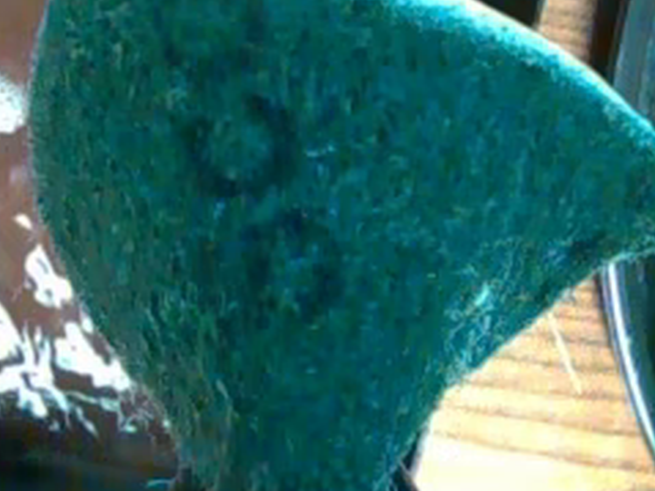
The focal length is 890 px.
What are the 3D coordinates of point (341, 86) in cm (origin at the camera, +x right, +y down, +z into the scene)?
(0.1, -1.2, 6.5)

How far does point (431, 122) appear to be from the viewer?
0.067m

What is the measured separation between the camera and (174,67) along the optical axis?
0.067 m

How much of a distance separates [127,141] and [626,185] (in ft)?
0.137

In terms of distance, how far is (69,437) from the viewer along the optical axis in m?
0.234

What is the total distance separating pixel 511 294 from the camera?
0.075m

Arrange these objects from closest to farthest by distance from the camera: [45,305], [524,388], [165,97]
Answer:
[165,97], [45,305], [524,388]

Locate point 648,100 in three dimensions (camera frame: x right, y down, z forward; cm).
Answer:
(8.6, -3.9, 24.0)

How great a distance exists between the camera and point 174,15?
66mm

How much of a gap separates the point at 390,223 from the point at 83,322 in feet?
0.572

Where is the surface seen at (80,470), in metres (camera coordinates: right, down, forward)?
(-0.064, 0.058, 0.235)

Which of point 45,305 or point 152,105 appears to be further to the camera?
point 45,305

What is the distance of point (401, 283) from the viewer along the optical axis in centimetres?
6.9

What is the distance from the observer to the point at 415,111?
0.218 feet

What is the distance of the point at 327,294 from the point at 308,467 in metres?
0.014

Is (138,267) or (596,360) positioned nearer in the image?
(138,267)

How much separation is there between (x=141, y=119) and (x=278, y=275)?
0.054 feet

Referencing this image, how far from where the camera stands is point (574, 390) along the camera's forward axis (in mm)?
269

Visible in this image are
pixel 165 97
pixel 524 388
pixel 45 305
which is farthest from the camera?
pixel 524 388

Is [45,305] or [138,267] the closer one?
[138,267]

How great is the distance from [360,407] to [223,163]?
22 millimetres

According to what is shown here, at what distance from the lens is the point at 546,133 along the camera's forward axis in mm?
71

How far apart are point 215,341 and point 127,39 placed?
0.025 meters
